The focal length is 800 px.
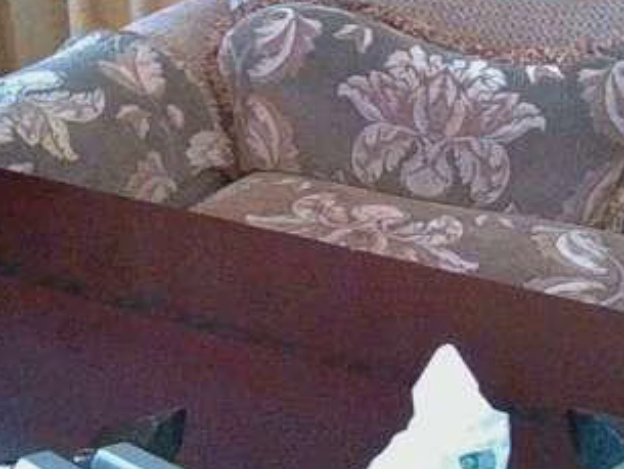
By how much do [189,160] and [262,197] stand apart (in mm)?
129

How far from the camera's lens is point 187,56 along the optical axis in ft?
4.385

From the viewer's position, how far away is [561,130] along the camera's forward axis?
1207 millimetres

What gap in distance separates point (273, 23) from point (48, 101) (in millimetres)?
385

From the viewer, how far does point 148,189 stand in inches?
46.22

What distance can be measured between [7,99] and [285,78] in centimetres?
42.0

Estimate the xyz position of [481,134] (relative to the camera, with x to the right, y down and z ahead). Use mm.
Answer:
(262, -155, 1229)

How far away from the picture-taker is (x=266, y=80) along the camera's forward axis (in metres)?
1.288

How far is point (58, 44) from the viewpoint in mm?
2474

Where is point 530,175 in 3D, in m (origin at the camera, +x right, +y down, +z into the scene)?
(0.336, -0.091, 1.217)

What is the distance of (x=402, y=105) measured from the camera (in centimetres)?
125.3

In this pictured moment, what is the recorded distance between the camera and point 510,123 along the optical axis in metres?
1.221

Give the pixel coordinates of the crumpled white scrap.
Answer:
[438, 416]

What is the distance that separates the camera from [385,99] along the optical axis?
1257 mm
